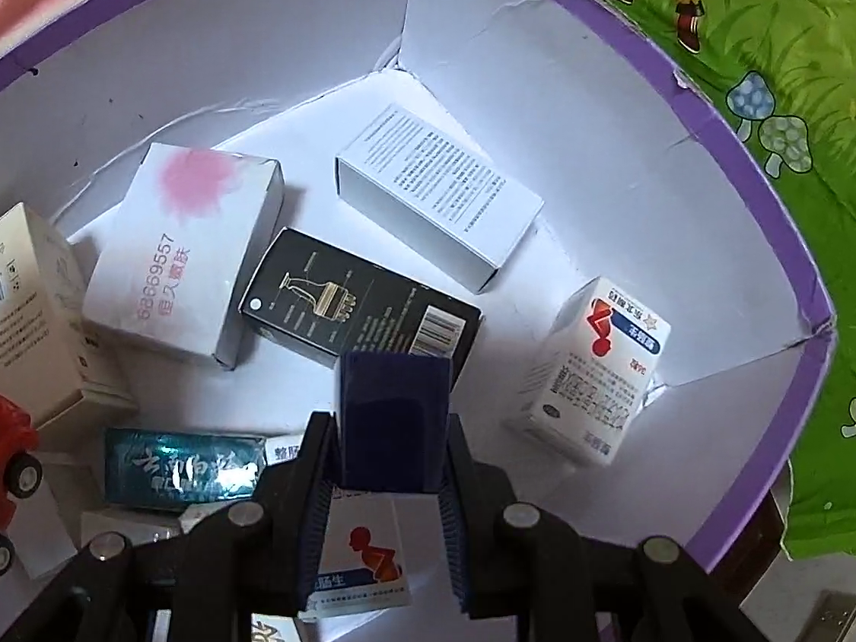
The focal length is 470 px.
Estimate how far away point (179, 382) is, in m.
0.183
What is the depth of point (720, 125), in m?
0.116
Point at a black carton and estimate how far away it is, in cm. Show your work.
Location: (313, 299)
Edge pixels: (256, 273), (463, 362)
Apparent size = sqrt((463 - 256)^2 + (362 - 273)^2) = 225 px
Physical size: about 8.0 cm
Depth = focal length * physical size / apparent size = 470 * 8.0 / 225 = 16.7 cm
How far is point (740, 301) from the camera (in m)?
0.136
